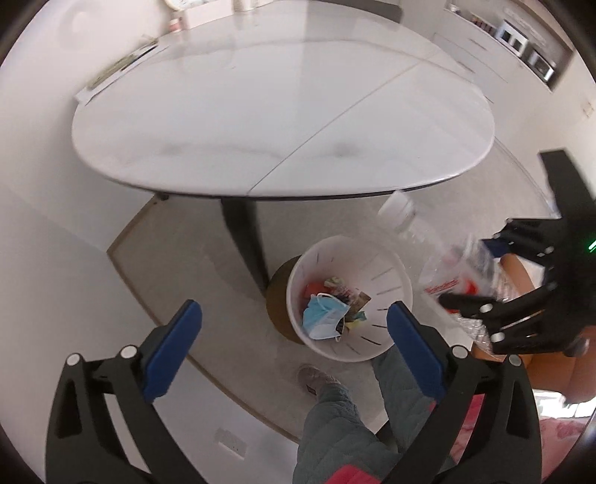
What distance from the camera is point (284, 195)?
24.4cm

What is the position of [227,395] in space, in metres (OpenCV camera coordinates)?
(-0.290, 0.652, 0.792)

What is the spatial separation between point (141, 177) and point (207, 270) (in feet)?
2.538

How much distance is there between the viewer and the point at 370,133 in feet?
0.941

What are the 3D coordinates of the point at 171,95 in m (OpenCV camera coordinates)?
(-0.224, -0.269, 0.305)

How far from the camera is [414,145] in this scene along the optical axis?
11.34 inches

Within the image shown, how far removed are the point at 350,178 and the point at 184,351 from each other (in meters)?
0.241

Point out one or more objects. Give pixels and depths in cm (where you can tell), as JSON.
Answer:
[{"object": "white oval table", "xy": [261, 123], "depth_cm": 28.0}, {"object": "blue face mask", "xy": [322, 317]}, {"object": "pale grey floor", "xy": [194, 261], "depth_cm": 97.5}]

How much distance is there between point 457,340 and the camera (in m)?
0.922

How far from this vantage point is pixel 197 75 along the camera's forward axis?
32.7 centimetres

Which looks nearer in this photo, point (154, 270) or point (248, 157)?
point (248, 157)

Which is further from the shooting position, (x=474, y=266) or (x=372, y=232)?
(x=372, y=232)

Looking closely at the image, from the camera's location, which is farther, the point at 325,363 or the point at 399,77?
the point at 325,363

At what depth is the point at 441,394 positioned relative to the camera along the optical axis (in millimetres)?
59

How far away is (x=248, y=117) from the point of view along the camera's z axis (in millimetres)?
284

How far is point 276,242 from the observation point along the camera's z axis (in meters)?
1.031

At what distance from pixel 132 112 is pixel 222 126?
221 mm

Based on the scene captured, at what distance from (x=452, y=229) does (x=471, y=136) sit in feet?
3.219
